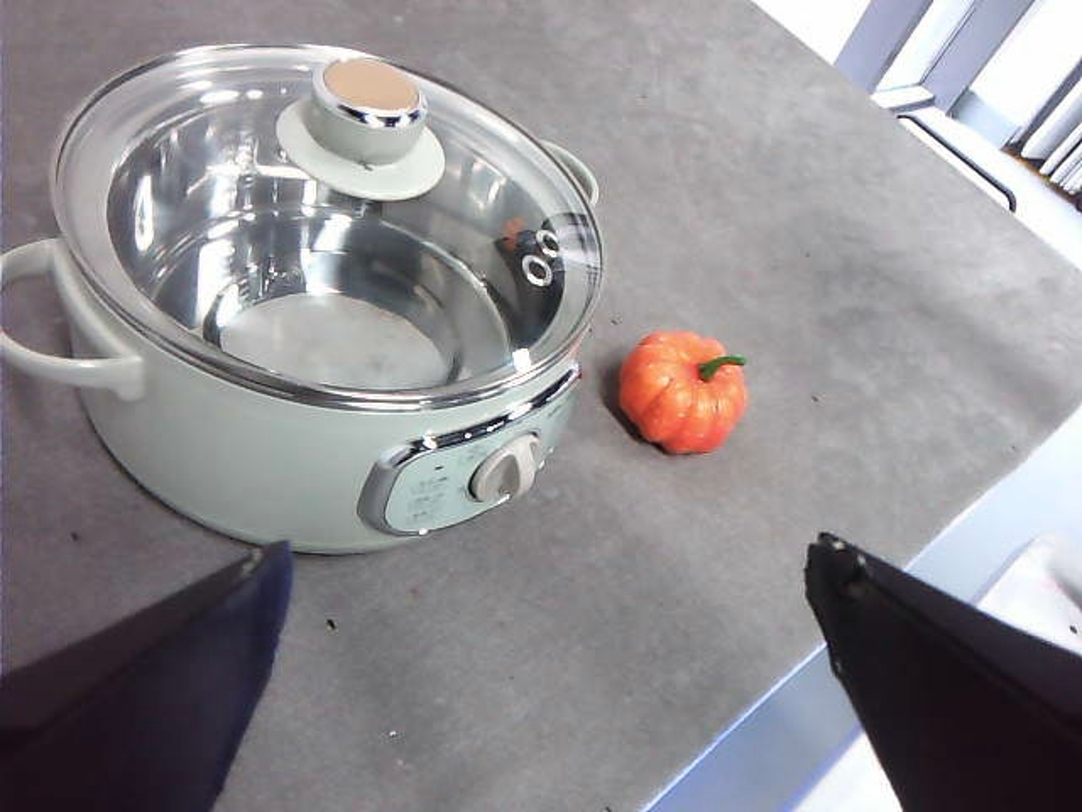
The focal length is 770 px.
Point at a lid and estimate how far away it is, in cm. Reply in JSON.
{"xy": [330, 219], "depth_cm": 45.4}
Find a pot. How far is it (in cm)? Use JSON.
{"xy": [252, 459], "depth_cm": 30.9}
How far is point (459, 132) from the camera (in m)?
0.429
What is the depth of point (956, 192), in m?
0.892
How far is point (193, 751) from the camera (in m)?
0.101
